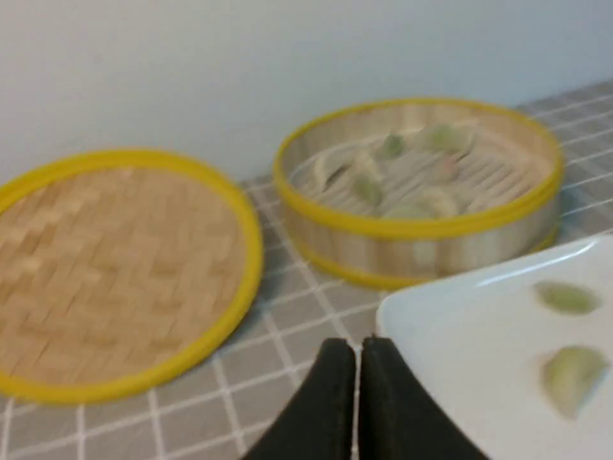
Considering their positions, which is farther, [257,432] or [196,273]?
[196,273]

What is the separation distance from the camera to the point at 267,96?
0.640 meters

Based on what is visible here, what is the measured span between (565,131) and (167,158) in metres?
0.461

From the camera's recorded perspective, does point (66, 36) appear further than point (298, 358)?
Yes

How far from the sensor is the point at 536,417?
1.115 feet

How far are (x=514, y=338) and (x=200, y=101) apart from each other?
401 mm

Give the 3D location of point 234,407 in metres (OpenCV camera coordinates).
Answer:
(-0.047, 0.116, 0.380)

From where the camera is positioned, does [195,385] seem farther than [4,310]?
No

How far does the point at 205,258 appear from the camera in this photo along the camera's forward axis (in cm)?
47.7

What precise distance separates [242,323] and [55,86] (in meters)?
0.299

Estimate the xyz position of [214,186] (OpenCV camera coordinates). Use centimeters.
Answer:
(-8.2, -3.8, 52.2)

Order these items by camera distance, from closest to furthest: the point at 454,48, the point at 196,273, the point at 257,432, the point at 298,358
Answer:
the point at 257,432 < the point at 298,358 < the point at 196,273 < the point at 454,48

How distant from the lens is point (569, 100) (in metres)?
0.754

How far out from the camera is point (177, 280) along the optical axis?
18.42 inches

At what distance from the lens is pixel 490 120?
59.7 cm

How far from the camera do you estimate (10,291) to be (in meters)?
0.465

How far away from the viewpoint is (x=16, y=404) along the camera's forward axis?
16.06 inches

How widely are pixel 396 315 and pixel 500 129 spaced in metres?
0.278

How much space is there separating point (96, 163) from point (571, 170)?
0.475 m

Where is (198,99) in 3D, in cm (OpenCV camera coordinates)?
(-11.3, -13.7, 61.6)

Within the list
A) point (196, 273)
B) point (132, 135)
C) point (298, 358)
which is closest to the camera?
point (298, 358)

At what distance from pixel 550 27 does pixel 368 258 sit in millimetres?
466

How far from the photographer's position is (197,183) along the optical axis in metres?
0.527
